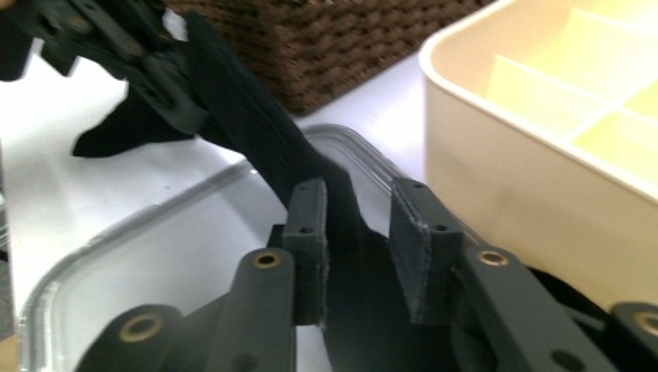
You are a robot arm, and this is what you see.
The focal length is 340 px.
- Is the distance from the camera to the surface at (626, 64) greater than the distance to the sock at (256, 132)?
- yes
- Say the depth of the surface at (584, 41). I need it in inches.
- about 7.5 in
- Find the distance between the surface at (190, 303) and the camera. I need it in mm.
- about 163 mm
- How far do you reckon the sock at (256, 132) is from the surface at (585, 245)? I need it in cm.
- about 11.8 cm
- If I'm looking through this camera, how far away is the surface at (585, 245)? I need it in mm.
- about 108 mm
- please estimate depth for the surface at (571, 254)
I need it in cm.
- about 11.5 cm
